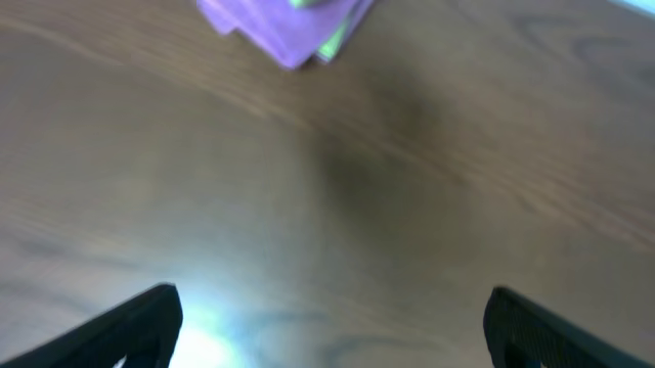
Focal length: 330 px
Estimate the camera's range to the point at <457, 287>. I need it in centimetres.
about 36.5 cm

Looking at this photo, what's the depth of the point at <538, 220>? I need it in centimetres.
about 39.5 cm

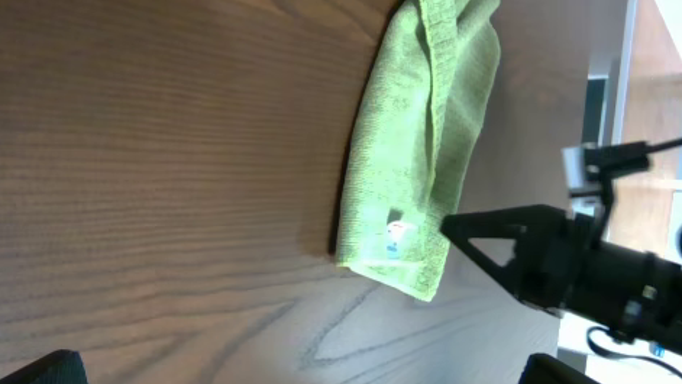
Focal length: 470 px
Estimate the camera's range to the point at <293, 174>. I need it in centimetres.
about 30.4 cm

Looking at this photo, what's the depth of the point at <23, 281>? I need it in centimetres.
about 18.0 cm

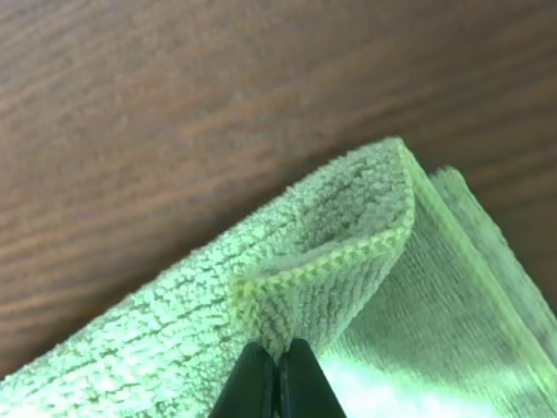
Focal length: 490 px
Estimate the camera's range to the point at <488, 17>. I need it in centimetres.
about 11.9 cm

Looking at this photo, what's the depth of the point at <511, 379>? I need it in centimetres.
about 11.2 cm

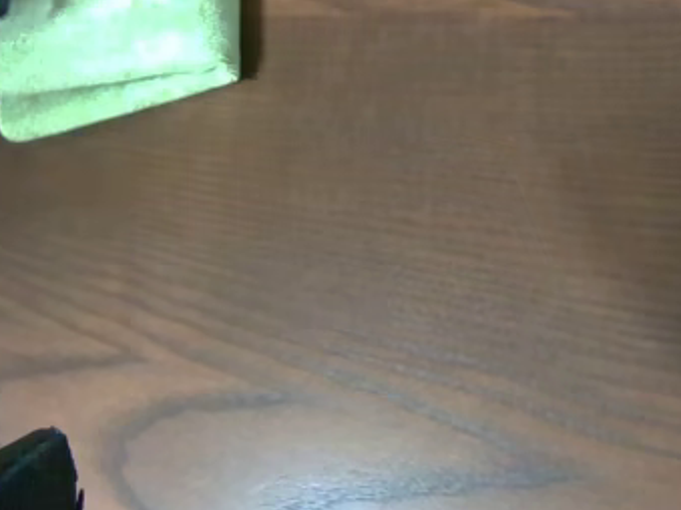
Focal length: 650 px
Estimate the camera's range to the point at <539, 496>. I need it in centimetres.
about 22.2 cm

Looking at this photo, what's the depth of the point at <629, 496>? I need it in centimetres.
about 21.1 cm

